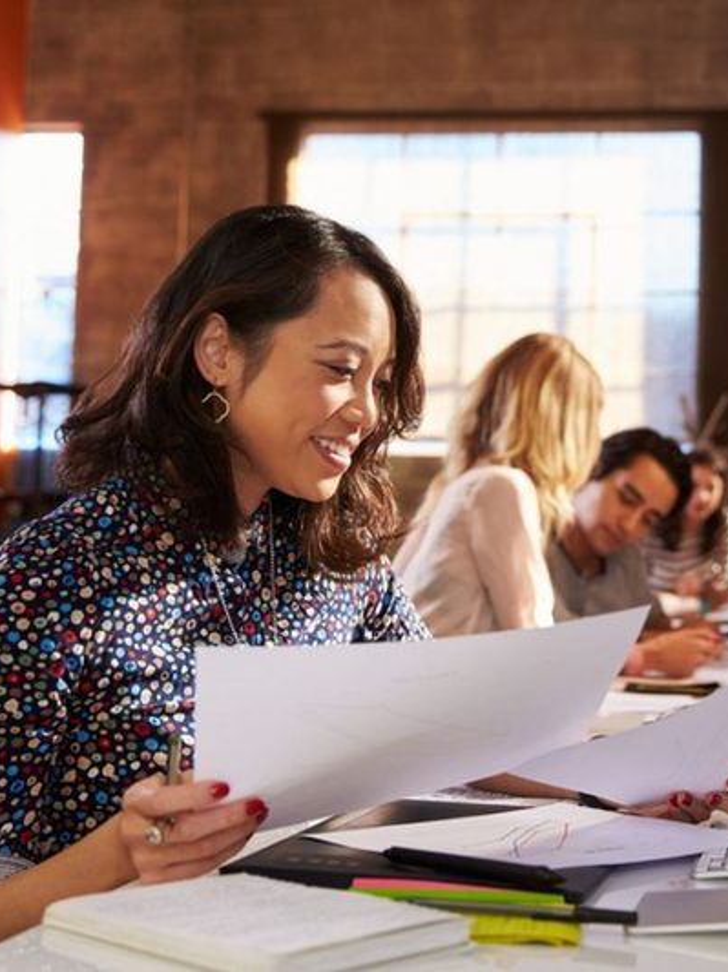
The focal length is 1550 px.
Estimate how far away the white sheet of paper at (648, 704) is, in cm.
212.6
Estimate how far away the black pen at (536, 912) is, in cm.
79.4
